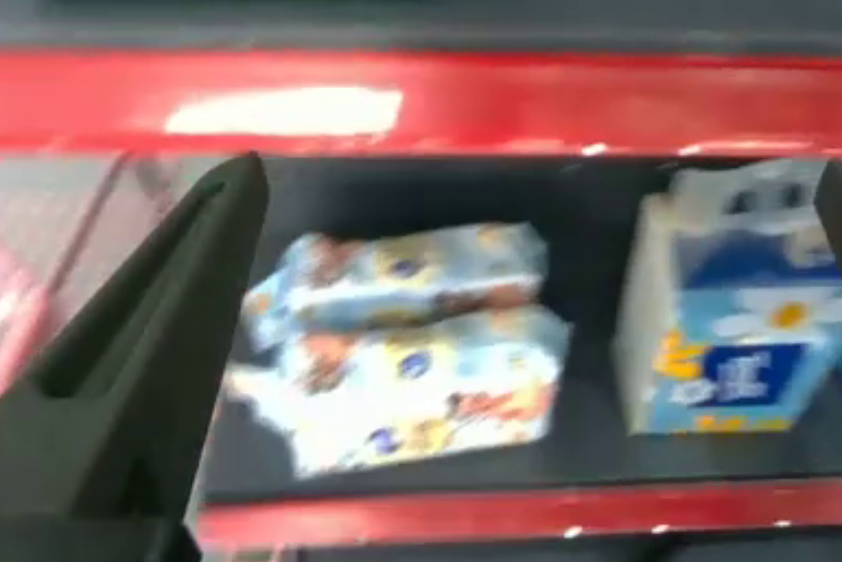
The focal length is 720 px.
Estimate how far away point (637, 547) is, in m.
0.94
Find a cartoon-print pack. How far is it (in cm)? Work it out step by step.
Position in the image: (390, 396)
Endpoints: (393, 331), (408, 459)
Size in pixels = sqrt((408 - 393)**2 + (459 - 331)**2) = 129 px
Actual size ~ 10.1 cm
Distance = focal length * actual size / size in pixels = 720 * 10.1 / 129 = 56.4 cm
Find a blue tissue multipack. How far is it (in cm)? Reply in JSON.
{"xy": [735, 333], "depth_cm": 50.5}
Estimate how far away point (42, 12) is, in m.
0.28
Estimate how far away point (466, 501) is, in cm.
57.7
